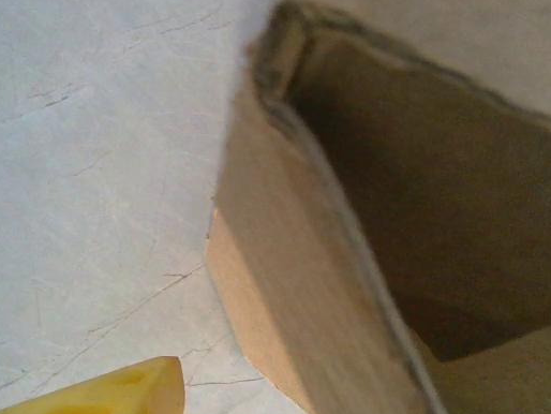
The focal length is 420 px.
What's the spatial distance between pixel x=66, y=168 and pixel x=149, y=99, in centimetres? Just the number.
Answer:
4.1
What depth would a depth sensor at the camera report for pixel x=149, y=99, in centimetres? Just the number.
Answer:
16.7
What's the range from the camera to pixel x=66, y=168, in centimetres? Just the number.
Answer:
15.4
What is the distance between pixel x=88, y=349 and pixel x=49, y=49, measured point to point, in centimetres? Just the number.
Answer:
11.1
